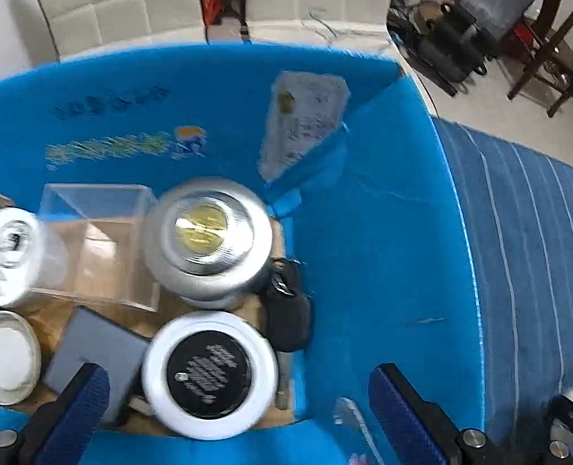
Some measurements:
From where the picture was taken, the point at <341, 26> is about 80.5 centimeters away.
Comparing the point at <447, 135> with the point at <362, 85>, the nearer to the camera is the point at <362, 85>.
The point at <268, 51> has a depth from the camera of 15.4 centimeters.
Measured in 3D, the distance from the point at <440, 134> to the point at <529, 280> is 15.6 centimeters.
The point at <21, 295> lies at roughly 16.0 centimeters from the camera.
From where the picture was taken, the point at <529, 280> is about 25.7 centimeters away.
